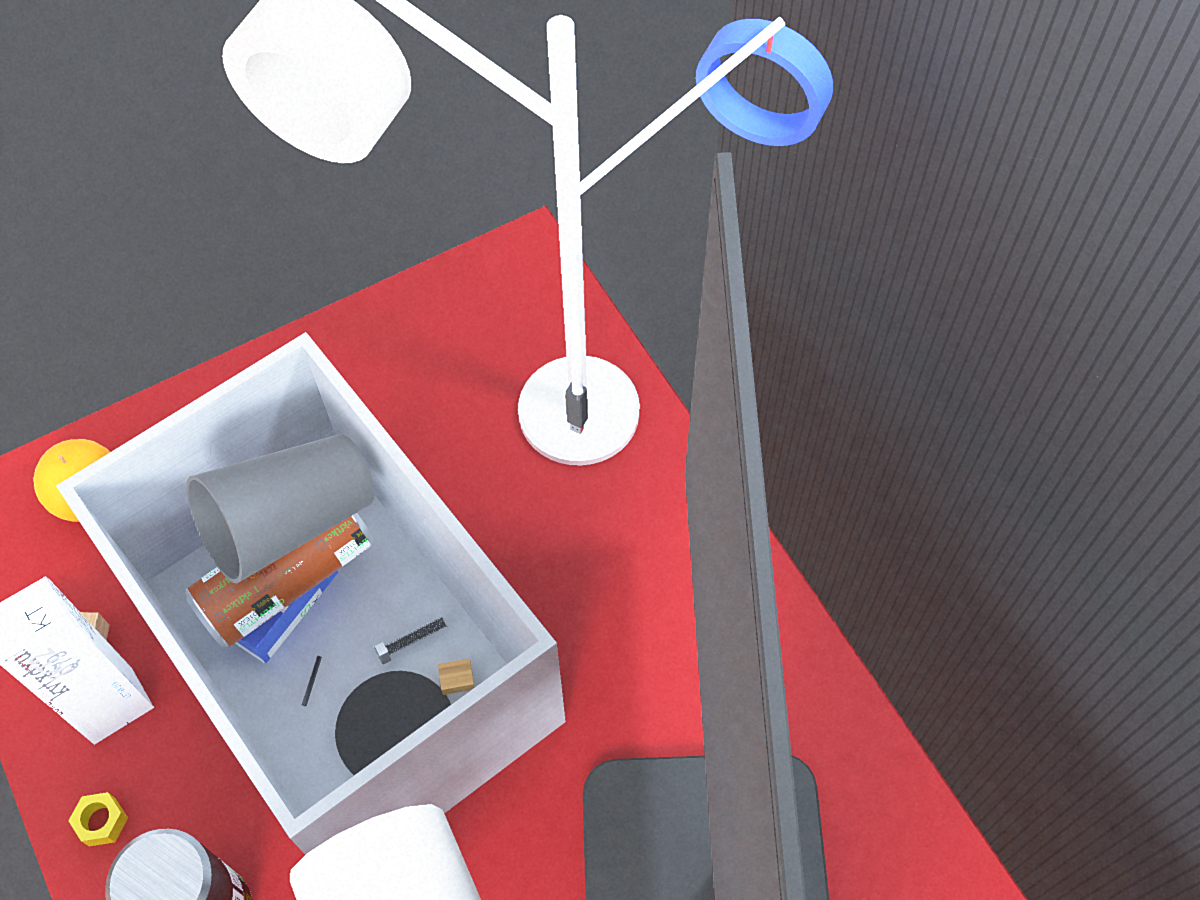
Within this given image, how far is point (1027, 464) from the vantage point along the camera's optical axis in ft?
3.60

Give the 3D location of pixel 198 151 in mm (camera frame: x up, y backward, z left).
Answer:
(452, -2104, 608)

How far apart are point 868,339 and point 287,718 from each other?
0.60 m

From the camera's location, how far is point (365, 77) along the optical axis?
846 millimetres

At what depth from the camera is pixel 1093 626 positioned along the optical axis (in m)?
1.12

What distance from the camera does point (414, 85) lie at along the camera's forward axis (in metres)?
2.16

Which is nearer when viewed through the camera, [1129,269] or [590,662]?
[1129,269]

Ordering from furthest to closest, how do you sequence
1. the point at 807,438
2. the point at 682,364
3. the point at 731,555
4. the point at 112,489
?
the point at 682,364 > the point at 807,438 > the point at 112,489 > the point at 731,555

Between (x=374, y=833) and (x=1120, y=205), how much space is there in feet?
1.88

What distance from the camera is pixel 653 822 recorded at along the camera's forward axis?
99.3 cm

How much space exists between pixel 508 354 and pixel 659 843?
432mm

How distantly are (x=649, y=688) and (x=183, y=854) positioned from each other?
355 mm

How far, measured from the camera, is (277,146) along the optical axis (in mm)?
2107

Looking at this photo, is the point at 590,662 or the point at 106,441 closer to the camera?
the point at 590,662

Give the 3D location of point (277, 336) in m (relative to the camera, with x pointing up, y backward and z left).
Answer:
(0.098, -1.201, 0.279)

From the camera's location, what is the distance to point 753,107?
0.99m

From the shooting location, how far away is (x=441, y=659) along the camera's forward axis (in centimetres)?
105.9

